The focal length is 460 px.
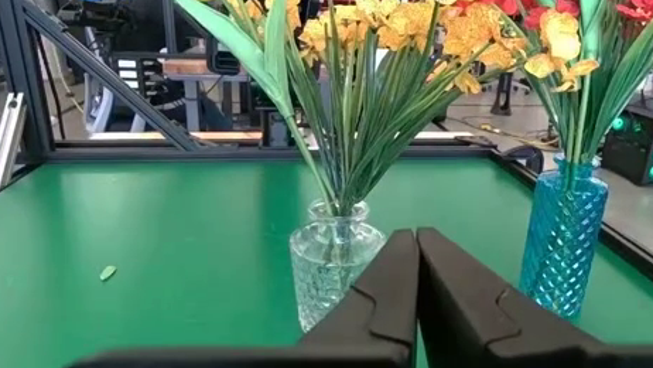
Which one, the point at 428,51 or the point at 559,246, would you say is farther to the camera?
the point at 559,246

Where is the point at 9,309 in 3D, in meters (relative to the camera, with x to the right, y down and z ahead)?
(-0.252, 0.100, 0.385)

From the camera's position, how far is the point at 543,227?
0.361 metres

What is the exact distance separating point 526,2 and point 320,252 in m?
0.252

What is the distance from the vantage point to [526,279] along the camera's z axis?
0.388 m

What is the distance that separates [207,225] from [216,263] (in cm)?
9.1

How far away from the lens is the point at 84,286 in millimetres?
417

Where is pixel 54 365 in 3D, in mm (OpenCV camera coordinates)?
(-184, 124, 326)

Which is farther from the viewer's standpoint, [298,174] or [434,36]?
[298,174]

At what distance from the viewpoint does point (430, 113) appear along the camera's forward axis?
283mm

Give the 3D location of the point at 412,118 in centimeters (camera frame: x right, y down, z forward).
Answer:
(5.5, -4.2, 28.7)

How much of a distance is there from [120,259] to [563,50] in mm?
424

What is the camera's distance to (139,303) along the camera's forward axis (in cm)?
39.3

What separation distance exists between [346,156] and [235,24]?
13.1cm

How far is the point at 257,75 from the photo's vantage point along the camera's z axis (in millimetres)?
331

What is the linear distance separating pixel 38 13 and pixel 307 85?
542mm

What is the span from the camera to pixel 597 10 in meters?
0.299

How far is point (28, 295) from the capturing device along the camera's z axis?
403 millimetres

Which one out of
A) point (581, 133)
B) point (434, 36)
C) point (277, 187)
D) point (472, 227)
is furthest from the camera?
point (277, 187)

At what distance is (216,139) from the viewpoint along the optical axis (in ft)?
2.682

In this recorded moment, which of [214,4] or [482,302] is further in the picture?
[214,4]

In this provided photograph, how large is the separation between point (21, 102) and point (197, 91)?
1.365m

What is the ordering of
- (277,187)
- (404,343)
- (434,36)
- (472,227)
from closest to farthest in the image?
(404,343)
(434,36)
(472,227)
(277,187)
